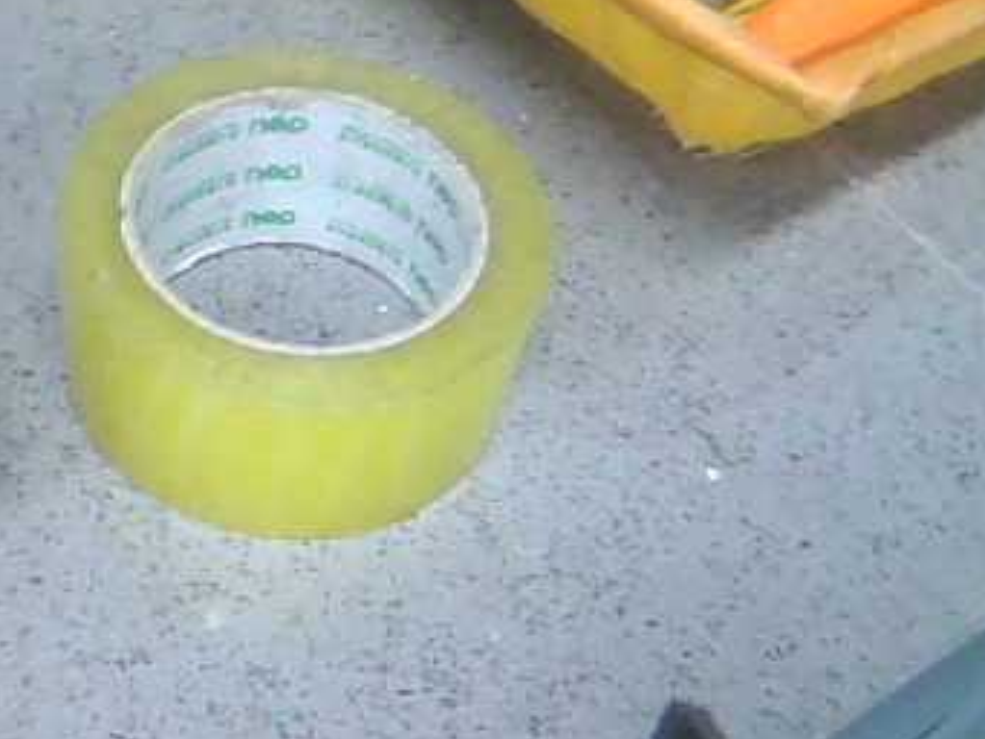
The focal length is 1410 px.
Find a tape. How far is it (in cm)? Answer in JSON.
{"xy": [313, 151], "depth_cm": 35.1}
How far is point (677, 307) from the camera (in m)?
0.377
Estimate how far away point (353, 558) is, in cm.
32.5
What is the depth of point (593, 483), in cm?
34.3
